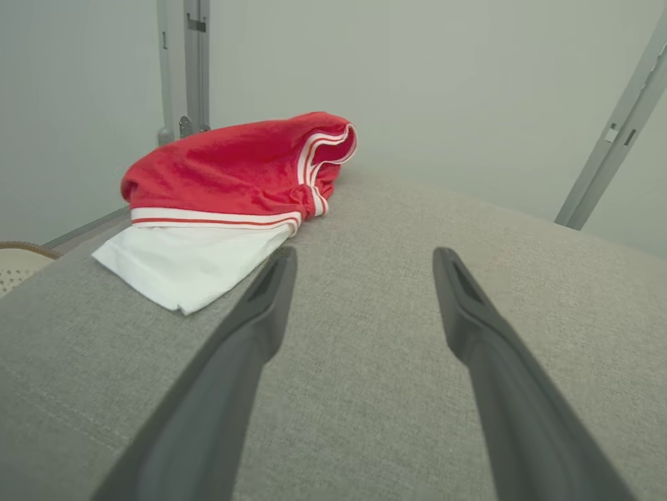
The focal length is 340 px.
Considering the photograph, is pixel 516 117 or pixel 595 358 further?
pixel 516 117

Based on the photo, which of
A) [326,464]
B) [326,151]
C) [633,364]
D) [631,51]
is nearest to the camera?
[326,464]

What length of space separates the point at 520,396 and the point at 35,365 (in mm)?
247

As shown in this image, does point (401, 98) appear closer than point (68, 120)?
No

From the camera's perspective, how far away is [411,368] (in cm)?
22.4

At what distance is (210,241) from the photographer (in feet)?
0.900

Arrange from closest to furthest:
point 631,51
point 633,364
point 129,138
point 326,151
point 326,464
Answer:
point 326,464 < point 633,364 < point 326,151 < point 631,51 < point 129,138

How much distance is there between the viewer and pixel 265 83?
768mm

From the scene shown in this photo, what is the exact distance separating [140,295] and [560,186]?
0.808 metres

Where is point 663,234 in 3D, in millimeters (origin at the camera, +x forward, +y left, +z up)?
(688, -740, 34)

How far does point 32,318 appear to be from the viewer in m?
0.218

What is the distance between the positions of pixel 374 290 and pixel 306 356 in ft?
0.264

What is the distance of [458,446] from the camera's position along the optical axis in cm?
19.1

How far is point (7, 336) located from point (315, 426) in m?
0.192

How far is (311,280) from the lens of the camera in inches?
10.80

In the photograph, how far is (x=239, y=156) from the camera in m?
0.344

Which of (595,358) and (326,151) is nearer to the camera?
(595,358)

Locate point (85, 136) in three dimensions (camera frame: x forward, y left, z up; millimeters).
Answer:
(623, 452, 208)

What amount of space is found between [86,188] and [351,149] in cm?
55.4

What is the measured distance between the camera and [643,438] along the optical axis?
7.86 inches

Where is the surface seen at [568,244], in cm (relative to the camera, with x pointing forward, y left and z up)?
(39.6, -29.0, 0.7)

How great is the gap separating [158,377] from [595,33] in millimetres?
807

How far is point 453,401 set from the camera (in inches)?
8.25
